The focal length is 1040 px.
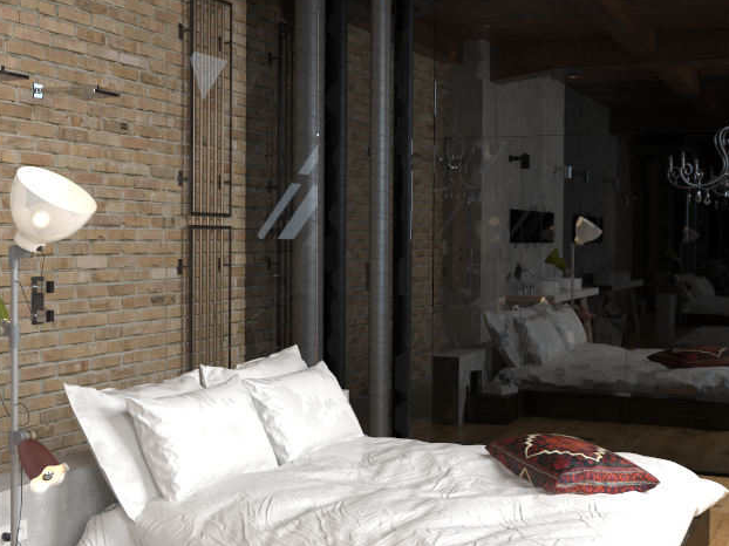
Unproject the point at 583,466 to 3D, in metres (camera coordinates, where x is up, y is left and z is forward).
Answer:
(-0.74, -0.83, 3.91)

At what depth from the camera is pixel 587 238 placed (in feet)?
20.4

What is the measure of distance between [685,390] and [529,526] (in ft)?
9.42

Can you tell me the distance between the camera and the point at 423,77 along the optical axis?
666 centimetres

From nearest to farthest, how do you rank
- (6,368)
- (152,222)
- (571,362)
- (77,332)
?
(6,368) → (77,332) → (152,222) → (571,362)

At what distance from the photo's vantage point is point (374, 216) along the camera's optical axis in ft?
21.5

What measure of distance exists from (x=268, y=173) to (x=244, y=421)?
66.7 inches

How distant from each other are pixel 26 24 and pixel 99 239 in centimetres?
90

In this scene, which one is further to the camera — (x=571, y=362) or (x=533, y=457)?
(x=571, y=362)

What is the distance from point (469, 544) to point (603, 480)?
0.82 metres

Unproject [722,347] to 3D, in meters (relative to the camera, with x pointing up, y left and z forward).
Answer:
(-0.43, -2.07, 5.89)

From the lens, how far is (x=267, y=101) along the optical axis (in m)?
5.50

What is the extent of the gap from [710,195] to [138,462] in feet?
12.0

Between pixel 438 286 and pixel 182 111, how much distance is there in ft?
7.86

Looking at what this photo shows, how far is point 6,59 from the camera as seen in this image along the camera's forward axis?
388 cm

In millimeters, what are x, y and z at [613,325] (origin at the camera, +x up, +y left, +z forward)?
(-314, -1498, 6168)

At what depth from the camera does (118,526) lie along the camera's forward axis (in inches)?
150

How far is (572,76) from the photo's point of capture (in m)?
6.23

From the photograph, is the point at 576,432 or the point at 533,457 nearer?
the point at 533,457

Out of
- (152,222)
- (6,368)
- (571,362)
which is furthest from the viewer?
(571,362)

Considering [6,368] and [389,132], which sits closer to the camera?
[6,368]

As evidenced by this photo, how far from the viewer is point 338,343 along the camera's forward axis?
22.9ft

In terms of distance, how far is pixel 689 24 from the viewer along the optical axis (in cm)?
592
